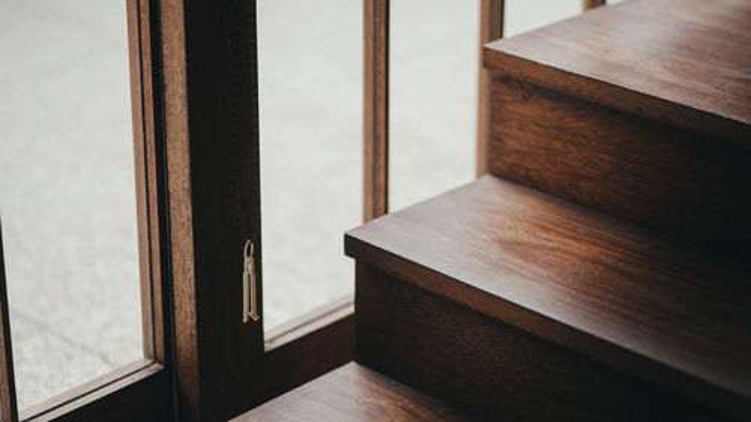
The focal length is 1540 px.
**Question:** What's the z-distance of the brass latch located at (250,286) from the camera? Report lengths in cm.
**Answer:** 183.4 cm

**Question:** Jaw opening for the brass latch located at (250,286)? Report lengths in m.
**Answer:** 0.018 m

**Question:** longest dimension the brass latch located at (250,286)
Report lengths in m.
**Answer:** 0.095 m

